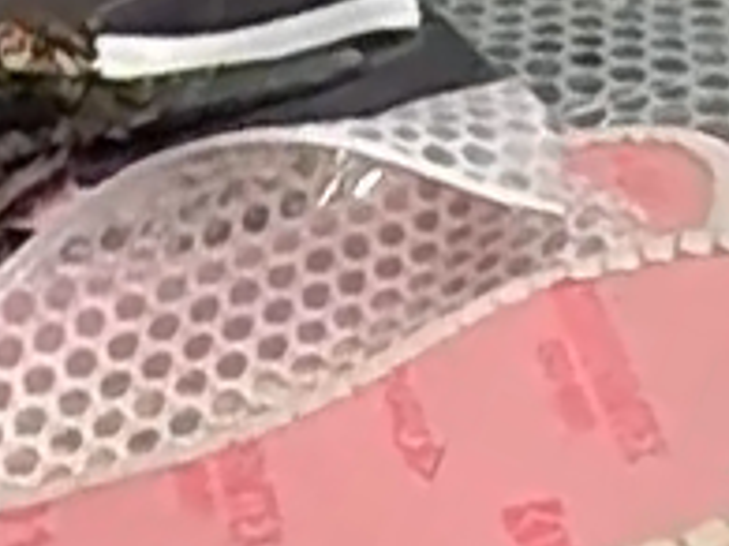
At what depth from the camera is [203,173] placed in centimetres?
51.7

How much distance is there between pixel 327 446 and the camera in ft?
1.524

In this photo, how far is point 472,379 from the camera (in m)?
0.477

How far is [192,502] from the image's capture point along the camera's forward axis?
45.5cm

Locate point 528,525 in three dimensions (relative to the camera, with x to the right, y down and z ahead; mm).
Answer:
(34, 52, 442)

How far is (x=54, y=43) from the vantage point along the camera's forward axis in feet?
2.098

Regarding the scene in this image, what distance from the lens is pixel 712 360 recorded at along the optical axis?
1.554ft

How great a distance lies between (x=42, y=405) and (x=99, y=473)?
0.025m

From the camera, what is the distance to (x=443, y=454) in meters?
0.458

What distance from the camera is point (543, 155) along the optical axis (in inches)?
20.51

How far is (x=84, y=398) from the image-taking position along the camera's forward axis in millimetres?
490

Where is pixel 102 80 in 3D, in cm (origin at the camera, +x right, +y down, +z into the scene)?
(-7.7, -5.7, 63.0)

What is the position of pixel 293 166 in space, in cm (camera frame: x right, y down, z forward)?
(-1.7, -2.6, 52.5)
